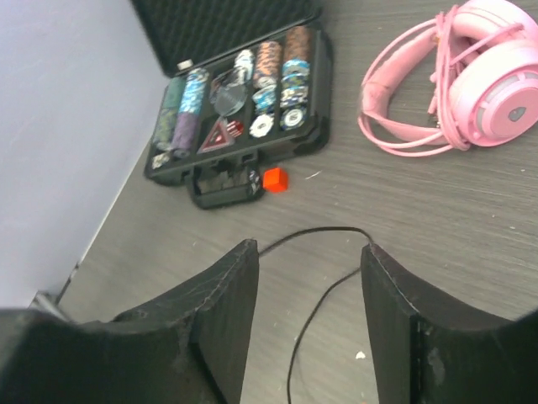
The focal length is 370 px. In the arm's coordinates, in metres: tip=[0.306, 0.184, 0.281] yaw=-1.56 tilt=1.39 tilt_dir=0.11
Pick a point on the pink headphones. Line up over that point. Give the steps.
Pink headphones: at (499, 69)
Where the gripper would land: (436, 338)
Gap right in the image ≈ 0.110 m
Gap up in the image ≈ 0.208 m
Image right, in the arm's axes = (cos(yaw), sin(yaw)) = (cos(-1.56), sin(-1.56)) = (0.011, -1.000)
Image up, in the arm's axes = (-sin(yaw), cos(yaw)) = (1.000, 0.011)
Move = gap right * image right + gap up * image up = 0.110 * (0.011, -1.000) + 0.208 * (1.000, 0.011) = (0.209, -0.108) m
Goal = tip + move = (0.306, 0.184) + (0.209, -0.108) = (0.515, 0.076) m
Distance to move = sqrt(0.209^2 + (-0.108)^2) = 0.235 m
Lined up before the move (within 0.02 m)? 0.235 >= 0.02, so no
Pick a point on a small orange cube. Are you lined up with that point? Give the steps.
Small orange cube: at (274, 176)
Where the gripper would land: (436, 338)
Gap right in the image ≈ -0.181 m
Gap up in the image ≈ 0.224 m
Image right, in the arm's axes = (cos(yaw), sin(yaw)) = (cos(-1.56), sin(-1.56)) = (0.011, -1.000)
Image up, in the arm's axes = (-sin(yaw), cos(yaw)) = (1.000, 0.011)
Move = gap right * image right + gap up * image up = -0.181 * (0.011, -1.000) + 0.224 * (1.000, 0.011) = (0.222, 0.183) m
Goal = tip + move = (0.306, 0.184) + (0.222, 0.183) = (0.528, 0.367) m
Distance to move = sqrt(0.222^2 + 0.183^2) = 0.288 m
Lined up (within 0.02 m)? 0.288 >= 0.02, so no
